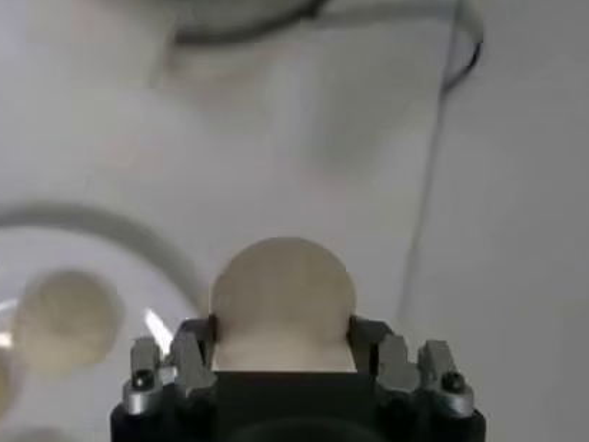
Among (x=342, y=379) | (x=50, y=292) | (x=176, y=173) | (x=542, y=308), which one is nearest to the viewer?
(x=342, y=379)

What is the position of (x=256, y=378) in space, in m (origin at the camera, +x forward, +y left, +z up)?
(0.161, 0.013, -0.054)

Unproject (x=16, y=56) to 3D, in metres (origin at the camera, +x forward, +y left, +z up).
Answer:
(0.422, 0.265, 0.156)

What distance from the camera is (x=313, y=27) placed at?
1.766ft

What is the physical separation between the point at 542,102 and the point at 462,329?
0.328 meters

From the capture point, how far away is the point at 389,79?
57.3cm

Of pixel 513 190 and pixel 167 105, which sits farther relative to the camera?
pixel 513 190

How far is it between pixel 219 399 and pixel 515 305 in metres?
0.568

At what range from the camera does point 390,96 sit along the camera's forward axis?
0.572 meters

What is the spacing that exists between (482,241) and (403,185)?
0.433ft

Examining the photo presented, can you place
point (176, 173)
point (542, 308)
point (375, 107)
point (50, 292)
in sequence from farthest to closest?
point (542, 308) > point (375, 107) > point (176, 173) > point (50, 292)

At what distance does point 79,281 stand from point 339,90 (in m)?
0.350

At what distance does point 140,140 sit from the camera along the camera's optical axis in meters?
0.461

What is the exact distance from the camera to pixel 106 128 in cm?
44.9

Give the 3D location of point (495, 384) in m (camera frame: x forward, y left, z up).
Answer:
(0.608, -0.251, -0.205)

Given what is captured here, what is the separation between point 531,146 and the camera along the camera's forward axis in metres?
0.646

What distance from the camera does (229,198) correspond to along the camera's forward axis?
0.493 m

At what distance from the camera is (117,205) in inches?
17.73

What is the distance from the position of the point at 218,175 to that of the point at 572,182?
49.6cm

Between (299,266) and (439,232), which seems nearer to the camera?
(299,266)

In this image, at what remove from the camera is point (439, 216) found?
1.923 ft

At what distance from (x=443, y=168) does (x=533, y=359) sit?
0.280 metres

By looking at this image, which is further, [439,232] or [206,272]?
[439,232]
